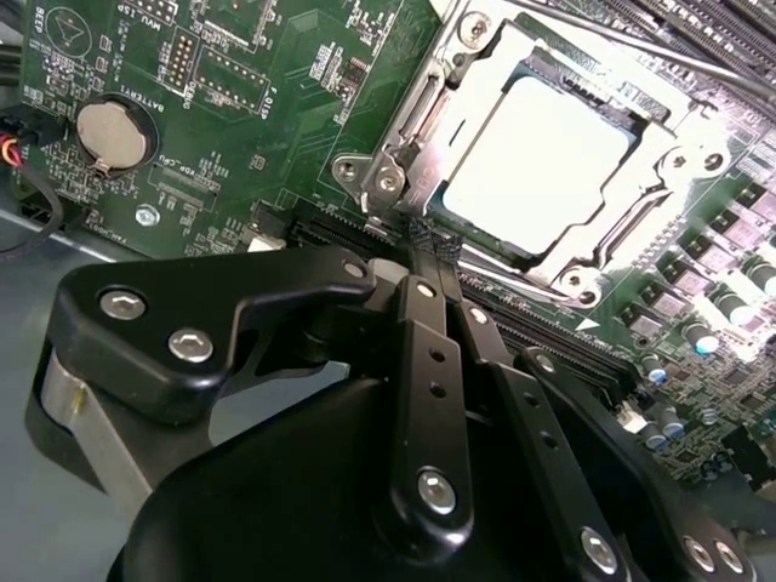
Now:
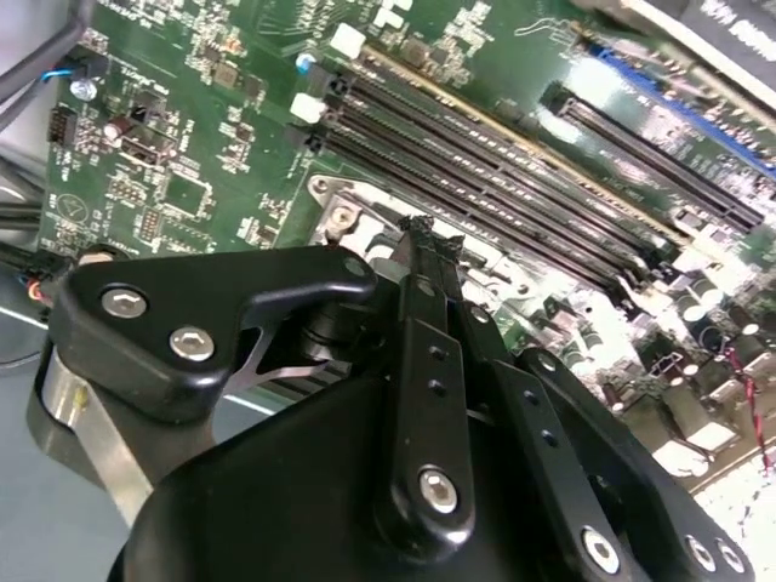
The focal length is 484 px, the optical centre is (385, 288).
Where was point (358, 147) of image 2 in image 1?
out of view
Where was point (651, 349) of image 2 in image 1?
out of view
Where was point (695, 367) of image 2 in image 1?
out of view
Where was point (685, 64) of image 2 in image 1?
out of view
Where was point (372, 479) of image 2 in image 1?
on the gripper
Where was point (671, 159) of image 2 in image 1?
out of view
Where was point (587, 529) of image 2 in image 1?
on the gripper
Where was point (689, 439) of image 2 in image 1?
out of view
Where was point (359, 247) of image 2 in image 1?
[495, 82]
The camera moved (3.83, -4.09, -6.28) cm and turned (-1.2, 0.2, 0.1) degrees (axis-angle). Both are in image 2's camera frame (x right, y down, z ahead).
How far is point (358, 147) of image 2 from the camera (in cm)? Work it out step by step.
In image 1: out of view, so can't triangulate
Depth by eye ≈ 16.9 cm
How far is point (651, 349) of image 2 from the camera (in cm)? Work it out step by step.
In image 1: out of view, so can't triangulate
Depth by eye ≈ 21.7 cm
